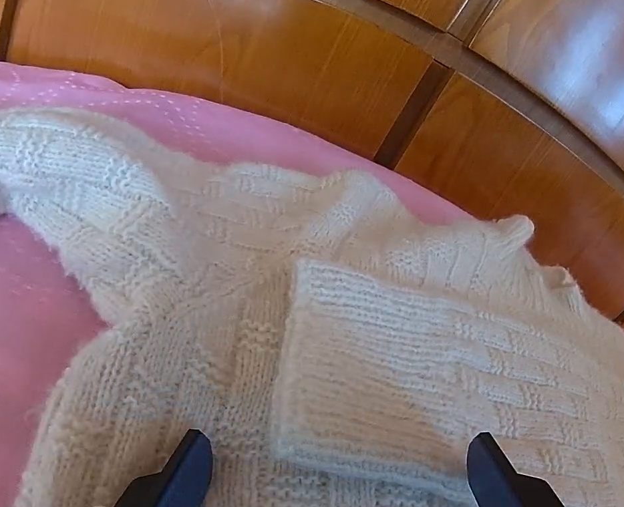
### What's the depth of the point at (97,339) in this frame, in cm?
10.9 cm

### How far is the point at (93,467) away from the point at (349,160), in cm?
27.1 cm

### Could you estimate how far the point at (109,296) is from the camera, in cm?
12.1 cm

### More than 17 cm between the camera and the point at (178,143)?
yes

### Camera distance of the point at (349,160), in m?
0.311 m

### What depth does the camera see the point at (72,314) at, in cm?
11.0 cm

